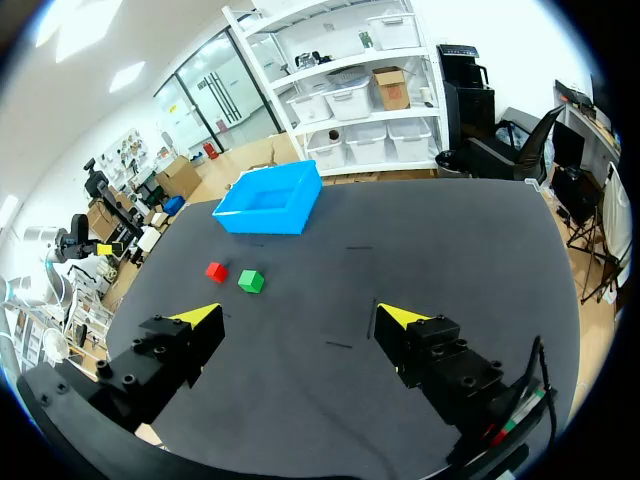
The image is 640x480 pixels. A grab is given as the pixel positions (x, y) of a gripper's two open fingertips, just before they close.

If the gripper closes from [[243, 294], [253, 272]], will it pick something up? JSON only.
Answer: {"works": true}

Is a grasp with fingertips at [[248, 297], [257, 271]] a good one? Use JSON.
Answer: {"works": true}

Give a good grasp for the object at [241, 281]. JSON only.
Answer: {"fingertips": [[252, 303], [264, 266]]}

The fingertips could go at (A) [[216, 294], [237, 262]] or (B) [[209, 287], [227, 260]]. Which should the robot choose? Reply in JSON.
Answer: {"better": "B", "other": "misses"}

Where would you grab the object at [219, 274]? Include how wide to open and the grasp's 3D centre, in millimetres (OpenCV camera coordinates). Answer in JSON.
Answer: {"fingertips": [[211, 284], [226, 263]], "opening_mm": 57, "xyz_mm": [-190, 87, 418]}

